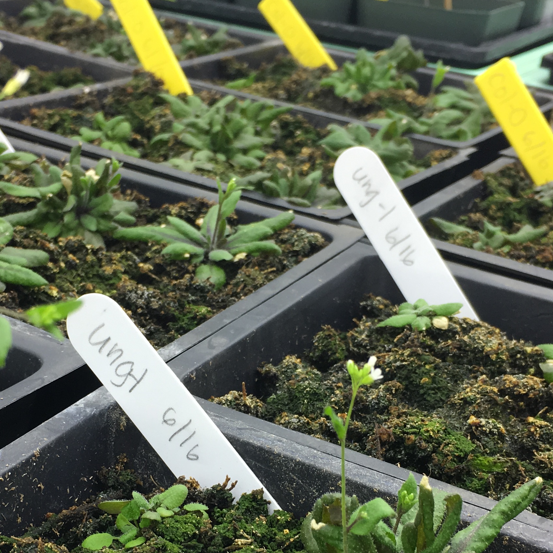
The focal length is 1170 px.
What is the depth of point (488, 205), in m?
0.378
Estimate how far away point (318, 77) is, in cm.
48.6
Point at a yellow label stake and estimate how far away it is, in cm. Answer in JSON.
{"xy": [525, 126], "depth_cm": 37.7}
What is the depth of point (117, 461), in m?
0.255
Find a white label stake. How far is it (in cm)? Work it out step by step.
Pixel: (157, 399)
Edges: (80, 298), (270, 507)
Span in the image = √((270 - 80)² + (507 - 298)²) = 282 px
Physical span ≈ 5.7 cm
Depth = focal length × physical span / span in the image = 1170 × 5.7 / 282 = 23.6 cm
